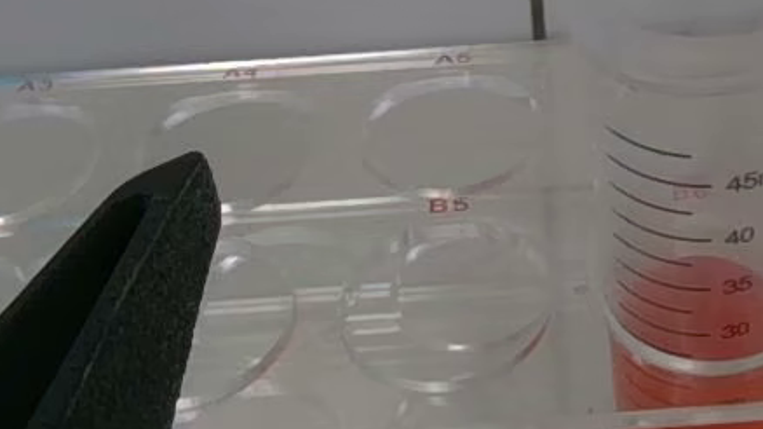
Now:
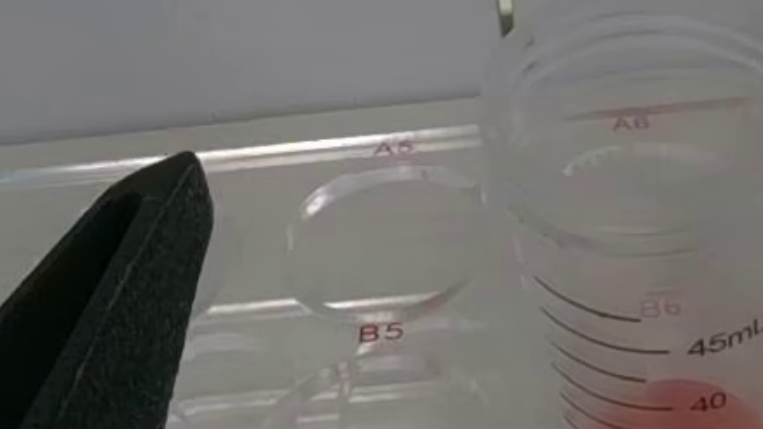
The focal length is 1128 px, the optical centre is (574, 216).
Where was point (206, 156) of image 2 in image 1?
[280, 60]
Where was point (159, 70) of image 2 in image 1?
out of view
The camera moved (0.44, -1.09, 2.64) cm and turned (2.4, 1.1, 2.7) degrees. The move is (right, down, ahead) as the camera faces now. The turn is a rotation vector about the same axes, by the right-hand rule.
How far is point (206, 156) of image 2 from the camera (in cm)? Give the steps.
Same point in image 1: (280, 60)
Lens distortion: small
With the camera's turn undone = (280, 60) rotated by (-2.4, -1.1, -2.7) degrees = (252, 122)
Parallax in x = 252 - 206 = 46 px
Pixels from centre = 252 - 574 = -322 px
Depth = (focal length * move right - pixels from centre * move ahead) / parallax = (1128 * 0.44 - (-322) * 2.64) / 46 = (496.32 - (-850.08)) / 46 = 1346.4 / 46 = 29.3 cm
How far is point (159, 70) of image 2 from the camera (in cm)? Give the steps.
Same point in image 1: out of view, so can't triangulate
Depth by eye ≈ 28.5 cm
